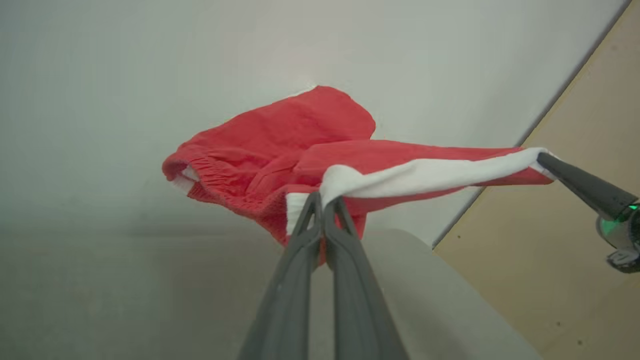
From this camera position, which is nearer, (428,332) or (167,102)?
(167,102)

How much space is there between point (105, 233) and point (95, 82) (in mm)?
223

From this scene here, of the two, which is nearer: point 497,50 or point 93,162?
point 93,162

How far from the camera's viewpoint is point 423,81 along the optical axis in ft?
1.75

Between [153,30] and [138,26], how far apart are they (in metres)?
0.01

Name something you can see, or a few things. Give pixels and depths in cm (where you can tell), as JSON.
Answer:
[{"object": "wall", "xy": [125, 74], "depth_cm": 27.5}, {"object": "garment", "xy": [279, 145]}]

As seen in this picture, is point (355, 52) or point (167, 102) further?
point (355, 52)

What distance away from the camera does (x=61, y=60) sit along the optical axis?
0.788ft

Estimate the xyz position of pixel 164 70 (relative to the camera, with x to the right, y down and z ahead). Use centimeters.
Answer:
(-18.7, -12.5, 29.3)

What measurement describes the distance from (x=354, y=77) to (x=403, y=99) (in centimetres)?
15.0

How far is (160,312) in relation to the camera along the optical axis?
0.23 m

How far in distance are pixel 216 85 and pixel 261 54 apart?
76 millimetres

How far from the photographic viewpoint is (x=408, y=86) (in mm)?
522

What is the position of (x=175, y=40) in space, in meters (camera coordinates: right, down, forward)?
(-0.169, -0.157, 0.284)

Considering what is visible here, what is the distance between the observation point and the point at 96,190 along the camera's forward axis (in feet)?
1.05

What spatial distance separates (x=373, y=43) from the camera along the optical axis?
0.43 meters

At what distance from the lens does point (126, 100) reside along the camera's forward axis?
0.29m

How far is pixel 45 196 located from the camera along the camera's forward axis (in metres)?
0.29
